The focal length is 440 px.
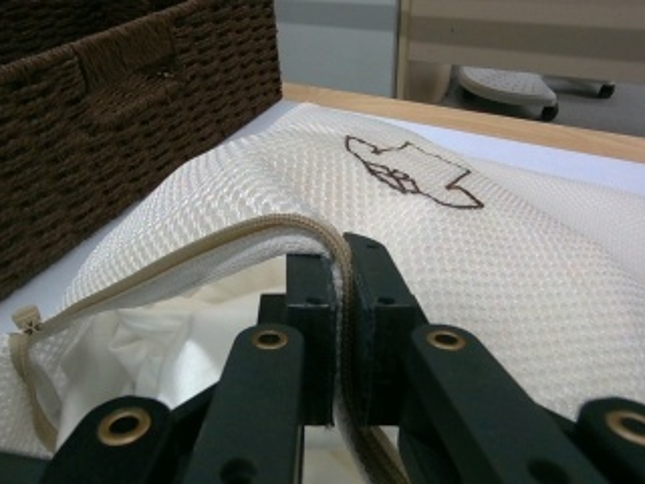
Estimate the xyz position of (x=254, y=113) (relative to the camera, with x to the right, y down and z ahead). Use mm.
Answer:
(-66, -124, 422)

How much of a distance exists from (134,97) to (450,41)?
1.248 m

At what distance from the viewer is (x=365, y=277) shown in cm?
8.7

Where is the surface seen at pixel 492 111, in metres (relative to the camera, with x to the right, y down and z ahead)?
(0.665, -0.511, 1.760)

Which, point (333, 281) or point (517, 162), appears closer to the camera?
point (333, 281)

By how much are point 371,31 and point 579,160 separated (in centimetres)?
120.2

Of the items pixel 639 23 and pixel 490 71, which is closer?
pixel 639 23

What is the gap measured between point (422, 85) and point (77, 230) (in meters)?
1.503

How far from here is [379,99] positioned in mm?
468

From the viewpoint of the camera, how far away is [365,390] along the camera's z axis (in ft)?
0.264

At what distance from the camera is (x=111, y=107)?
11.35 inches

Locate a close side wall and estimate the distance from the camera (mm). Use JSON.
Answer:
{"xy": [21, 152], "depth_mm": 242}

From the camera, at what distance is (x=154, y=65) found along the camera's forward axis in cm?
32.2

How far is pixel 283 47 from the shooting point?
1562 mm

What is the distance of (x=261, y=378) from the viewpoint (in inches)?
2.41

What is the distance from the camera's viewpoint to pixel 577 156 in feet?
1.128

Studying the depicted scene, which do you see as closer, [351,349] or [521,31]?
[351,349]

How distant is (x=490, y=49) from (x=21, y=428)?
1.420 metres
